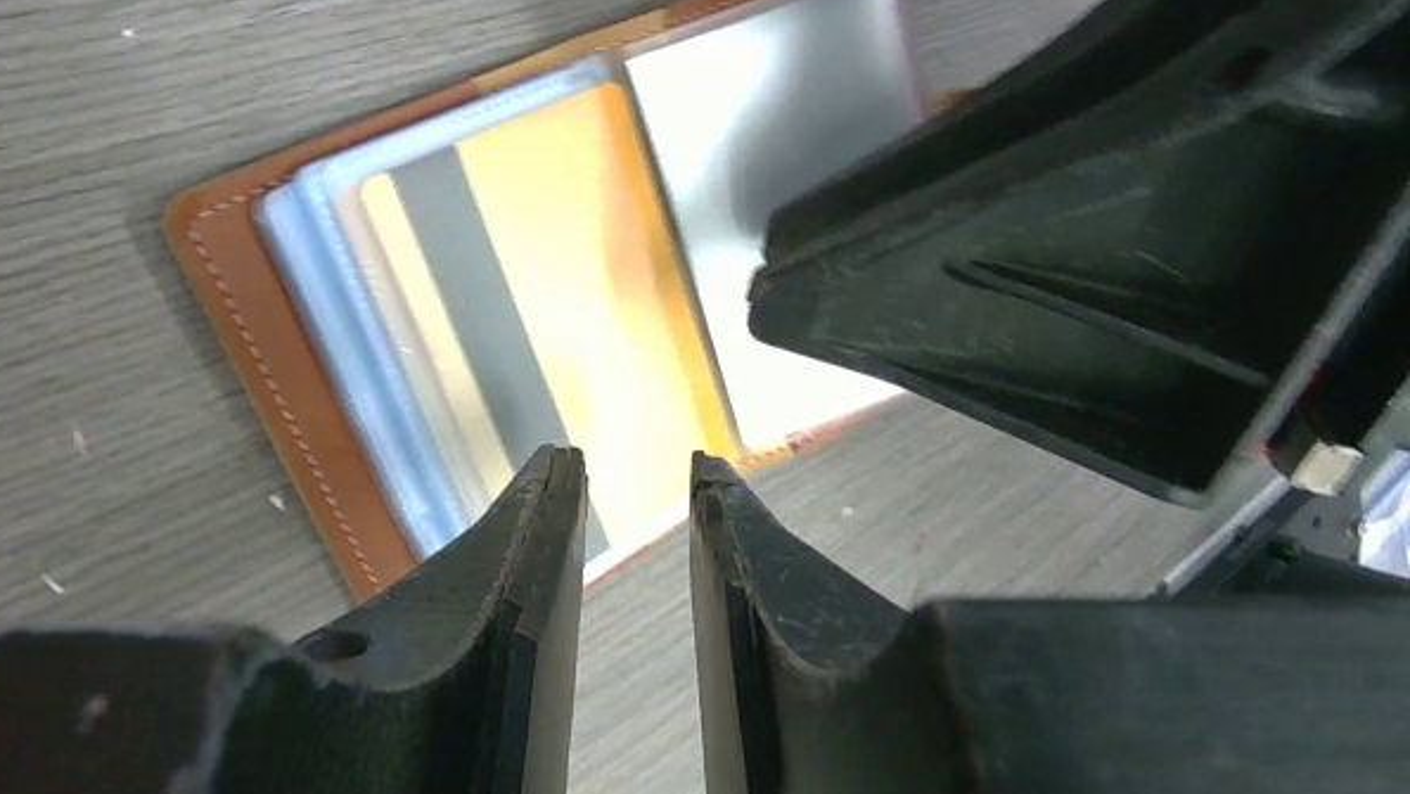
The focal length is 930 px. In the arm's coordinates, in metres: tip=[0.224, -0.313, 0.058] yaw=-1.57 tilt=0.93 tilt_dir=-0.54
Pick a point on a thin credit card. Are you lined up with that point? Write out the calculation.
Thin credit card: pixel (539, 295)
Going straight down, the gripper lands at: (528, 438)
Error right in the image ≈ 0.002 m
Error up in the image ≈ 0.027 m
Image right, in the arm's axes = (cos(yaw), sin(yaw)) = (cos(-1.57), sin(-1.57)) = (0.001, -1.000)
Image up, in the arm's axes = (-sin(yaw), cos(yaw)) = (1.000, 0.001)
Move = error right × image right + error up × image up = 0.002 × (0.001, -1.000) + 0.027 × (1.000, 0.001) = (0.027, -0.002) m
Goal = tip + move = (0.224, -0.313) + (0.027, -0.002) = (0.251, -0.315) m
Distance to move = √(0.027² + (-0.002)²) = 0.027 m
Lined up (within 0.02 m)? 0.027 ≥ 0.02, so no
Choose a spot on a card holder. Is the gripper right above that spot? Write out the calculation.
Card holder: pixel (212, 226)
Going straight down, the gripper lands at: (528, 438)
Error right in the image ≈ -0.053 m
Error up in the image ≈ 0.039 m
Image right, in the arm's axes = (cos(yaw), sin(yaw)) = (cos(-1.57), sin(-1.57)) = (0.001, -1.000)
Image up, in the arm's axes = (-sin(yaw), cos(yaw)) = (1.000, 0.001)
Move = error right × image right + error up × image up = -0.053 × (0.001, -1.000) + 0.039 × (1.000, 0.001) = (0.039, 0.053) m
Goal = tip + move = (0.224, -0.313) + (0.039, 0.053) = (0.263, -0.260) m
Distance to move = √(0.039² + 0.053²) = 0.066 m
Lined up (within 0.02 m)? 0.066 ≥ 0.02, so no
